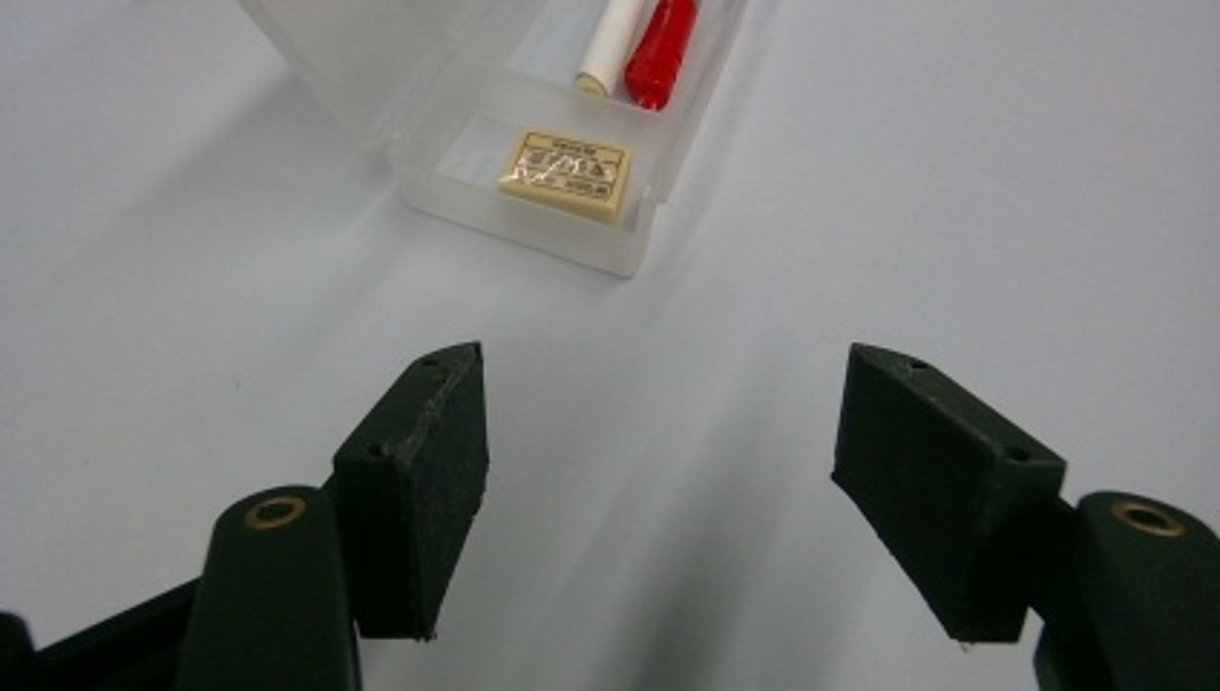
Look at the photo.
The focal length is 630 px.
The distance of the red pen at pixel 648,76 from the small eraser at pixel 565,171 is about 5 centimetres.
The length of the small eraser at pixel 565,171 is about 3 centimetres.
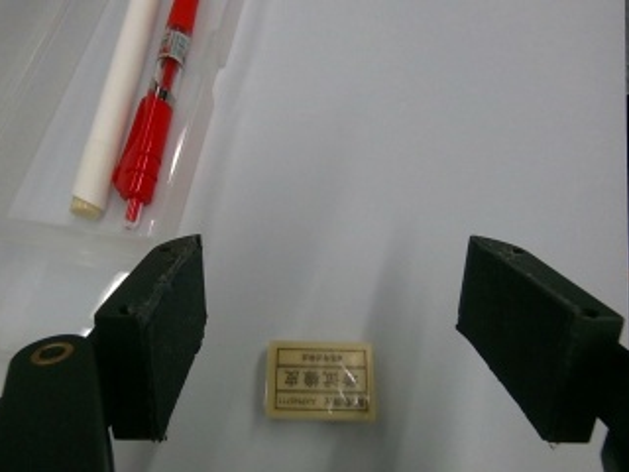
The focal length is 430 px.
The distance of the white stick at pixel 93,181 from the small eraser at pixel 321,372 is about 11 centimetres.
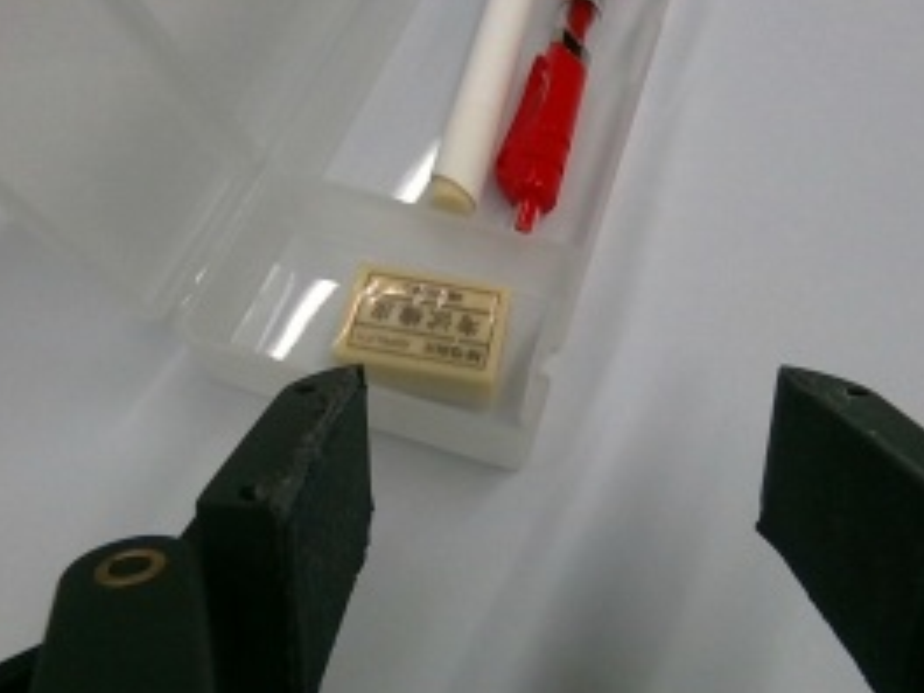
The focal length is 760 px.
The distance of the white stick at pixel 463,152 from the small eraser at pixel 425,327 is about 5 centimetres.
